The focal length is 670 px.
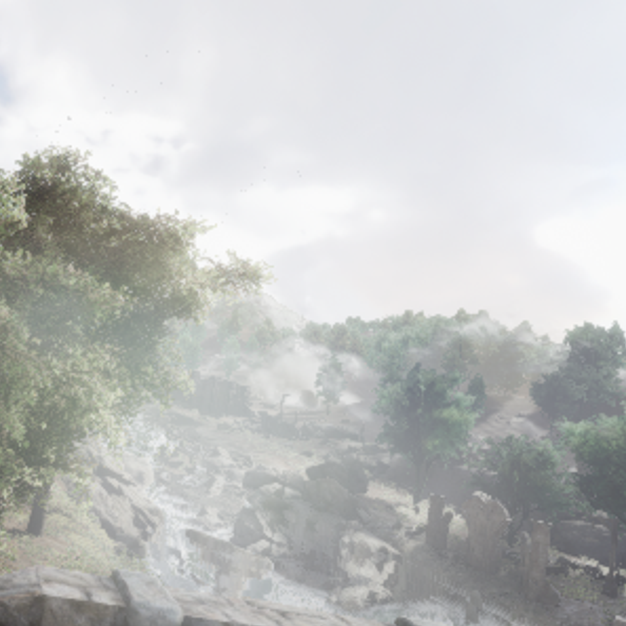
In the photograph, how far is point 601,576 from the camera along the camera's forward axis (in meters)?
53.1

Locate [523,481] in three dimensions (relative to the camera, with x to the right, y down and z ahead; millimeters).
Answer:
(15928, 13604, 58547)

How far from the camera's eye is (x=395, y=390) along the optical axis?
238ft

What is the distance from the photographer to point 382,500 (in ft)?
210

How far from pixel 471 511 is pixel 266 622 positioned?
47.3 meters

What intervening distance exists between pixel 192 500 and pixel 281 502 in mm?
10875

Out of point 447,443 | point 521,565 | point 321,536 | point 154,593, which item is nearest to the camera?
point 154,593

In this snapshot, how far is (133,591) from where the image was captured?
4.50 meters

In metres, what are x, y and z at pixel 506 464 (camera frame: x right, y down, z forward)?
(14.39, 12.07, 57.39)

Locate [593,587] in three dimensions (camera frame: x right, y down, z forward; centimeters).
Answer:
(1768, 1823, 4943)

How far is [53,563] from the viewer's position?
17353 millimetres

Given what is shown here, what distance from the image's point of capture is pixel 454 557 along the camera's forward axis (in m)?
49.4

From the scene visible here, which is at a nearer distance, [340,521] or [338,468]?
[340,521]

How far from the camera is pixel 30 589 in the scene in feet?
13.8

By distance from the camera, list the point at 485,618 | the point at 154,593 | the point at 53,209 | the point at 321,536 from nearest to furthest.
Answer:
the point at 154,593, the point at 53,209, the point at 485,618, the point at 321,536

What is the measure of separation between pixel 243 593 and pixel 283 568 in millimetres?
9710

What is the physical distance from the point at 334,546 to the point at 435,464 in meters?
33.8

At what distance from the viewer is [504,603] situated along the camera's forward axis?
44418 mm

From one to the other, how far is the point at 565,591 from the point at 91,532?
33323mm

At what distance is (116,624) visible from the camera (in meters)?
4.29

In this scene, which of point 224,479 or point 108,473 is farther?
point 224,479

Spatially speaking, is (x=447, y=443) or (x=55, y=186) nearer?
(x=55, y=186)

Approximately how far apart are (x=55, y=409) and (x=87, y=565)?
10221 millimetres
